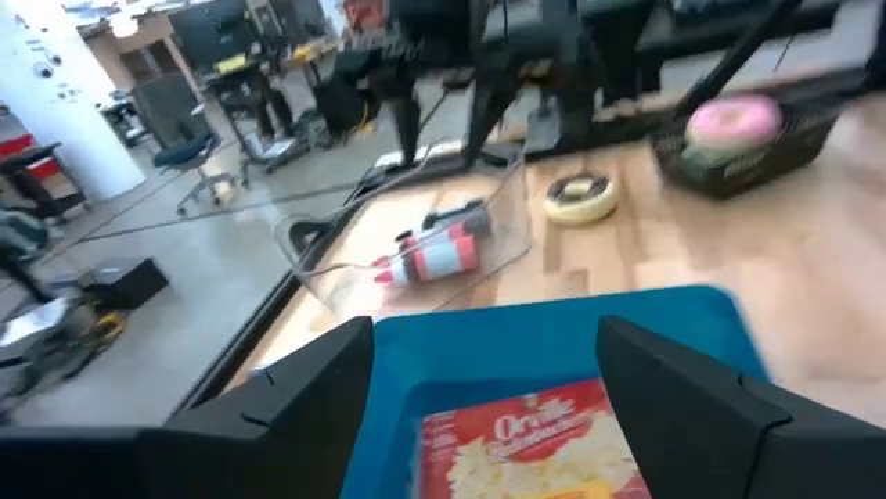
how far is the packet at 519,444 away from the gripper tips
(Unit: cm) A rough figure will do. 21
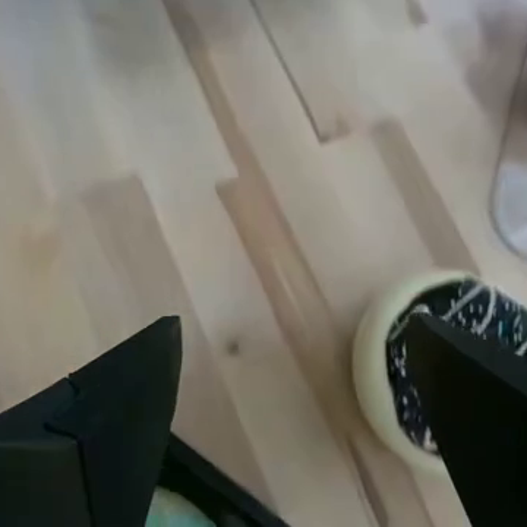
how far is the chocolate-topped donut at 479,306 away from the gripper tips
(Unit: cm) A rough figure will do. 11
